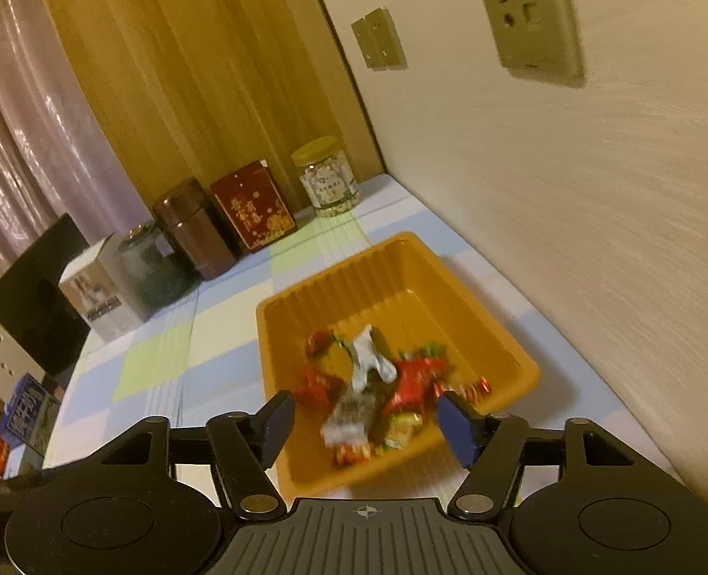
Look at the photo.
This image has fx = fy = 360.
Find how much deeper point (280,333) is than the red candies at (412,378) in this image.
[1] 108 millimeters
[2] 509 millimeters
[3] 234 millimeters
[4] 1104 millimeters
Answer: [1]
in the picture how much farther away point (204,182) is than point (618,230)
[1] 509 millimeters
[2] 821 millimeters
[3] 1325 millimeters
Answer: [1]
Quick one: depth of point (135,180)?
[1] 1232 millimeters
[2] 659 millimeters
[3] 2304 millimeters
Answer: [2]
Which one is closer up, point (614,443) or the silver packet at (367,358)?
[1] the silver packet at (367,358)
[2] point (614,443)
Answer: [2]
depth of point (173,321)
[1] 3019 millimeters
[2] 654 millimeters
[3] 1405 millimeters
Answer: [2]
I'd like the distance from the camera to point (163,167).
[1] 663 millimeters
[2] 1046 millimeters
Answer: [1]
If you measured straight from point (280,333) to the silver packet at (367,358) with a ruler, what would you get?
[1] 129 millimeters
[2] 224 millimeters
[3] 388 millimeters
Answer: [1]
